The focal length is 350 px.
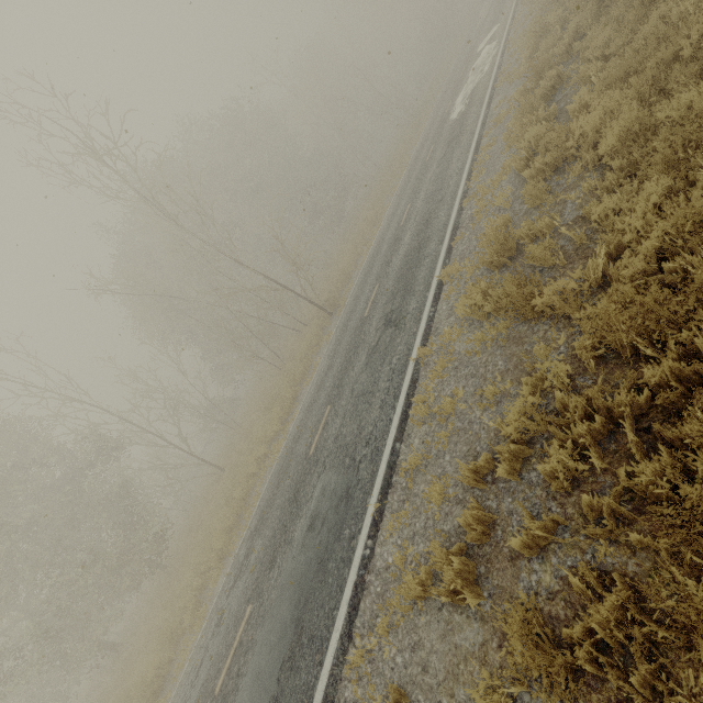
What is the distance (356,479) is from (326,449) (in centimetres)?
203

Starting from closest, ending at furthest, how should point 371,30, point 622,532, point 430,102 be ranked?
point 622,532
point 430,102
point 371,30

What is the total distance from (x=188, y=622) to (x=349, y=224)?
3174 centimetres

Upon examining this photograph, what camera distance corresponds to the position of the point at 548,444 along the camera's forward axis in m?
3.92

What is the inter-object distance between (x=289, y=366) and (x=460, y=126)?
14.3 m

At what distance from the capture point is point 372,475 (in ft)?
21.0

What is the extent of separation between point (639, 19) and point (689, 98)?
4.20 meters

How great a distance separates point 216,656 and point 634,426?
9517mm

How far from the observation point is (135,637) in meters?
16.7

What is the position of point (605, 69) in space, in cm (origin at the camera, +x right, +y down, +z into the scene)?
(516, -572, 713)

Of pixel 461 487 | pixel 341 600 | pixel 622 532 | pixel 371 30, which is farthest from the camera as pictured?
pixel 371 30

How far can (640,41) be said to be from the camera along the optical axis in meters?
6.04

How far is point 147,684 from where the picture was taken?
1091cm

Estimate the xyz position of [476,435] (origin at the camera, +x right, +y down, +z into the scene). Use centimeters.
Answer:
(175, 118, 495)

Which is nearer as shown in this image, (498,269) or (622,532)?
(622,532)

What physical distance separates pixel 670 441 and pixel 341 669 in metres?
4.85

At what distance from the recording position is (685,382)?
3.19 m

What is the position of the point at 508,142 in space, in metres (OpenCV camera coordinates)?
(4.38, -5.86, 9.84)

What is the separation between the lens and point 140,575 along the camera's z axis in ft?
59.7

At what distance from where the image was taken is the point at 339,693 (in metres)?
4.55

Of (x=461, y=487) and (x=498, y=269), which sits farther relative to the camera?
(x=498, y=269)

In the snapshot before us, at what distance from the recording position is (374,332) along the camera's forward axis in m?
10.3

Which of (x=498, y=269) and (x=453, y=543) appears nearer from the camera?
(x=453, y=543)
